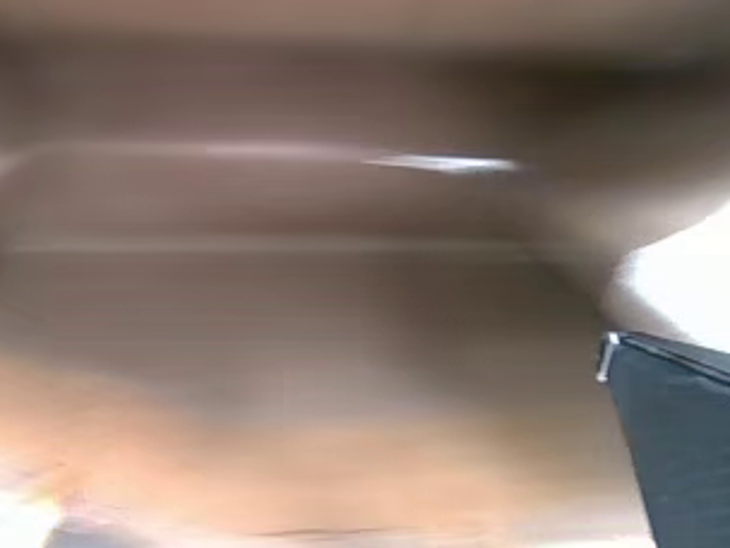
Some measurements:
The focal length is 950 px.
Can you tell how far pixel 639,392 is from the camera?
103 millimetres
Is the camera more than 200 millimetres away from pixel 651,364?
no
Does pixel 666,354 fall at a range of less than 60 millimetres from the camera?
no
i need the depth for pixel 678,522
94 millimetres
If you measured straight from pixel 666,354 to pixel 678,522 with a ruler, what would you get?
16 millimetres
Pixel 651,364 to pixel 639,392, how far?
4 millimetres
